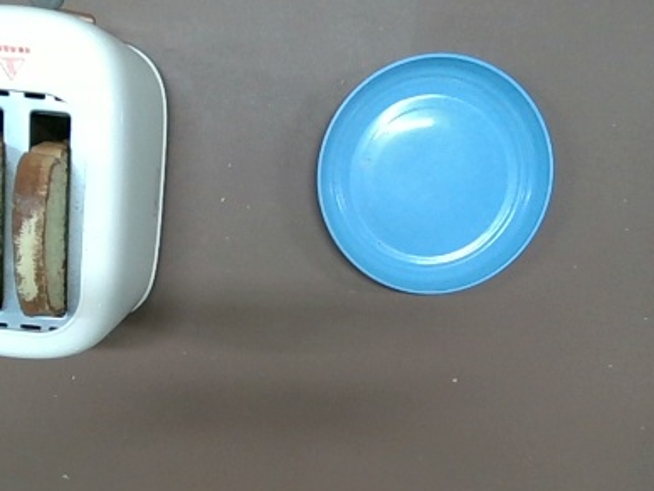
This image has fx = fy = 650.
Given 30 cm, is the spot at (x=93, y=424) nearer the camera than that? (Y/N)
N
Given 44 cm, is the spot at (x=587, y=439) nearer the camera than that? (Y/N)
N
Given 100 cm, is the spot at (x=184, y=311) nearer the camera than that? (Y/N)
Y
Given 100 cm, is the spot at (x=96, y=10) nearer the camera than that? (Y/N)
Y
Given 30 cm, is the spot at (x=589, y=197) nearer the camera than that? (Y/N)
N
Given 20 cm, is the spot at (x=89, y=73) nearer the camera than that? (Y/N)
N
